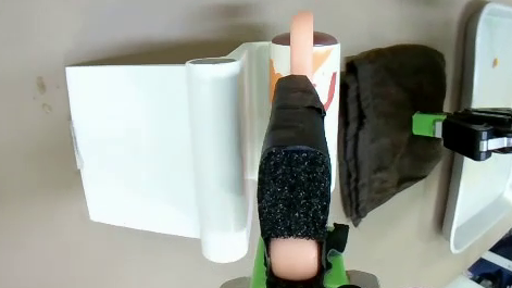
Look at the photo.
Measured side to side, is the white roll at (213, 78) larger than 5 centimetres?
No
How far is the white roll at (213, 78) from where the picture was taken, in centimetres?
17.5
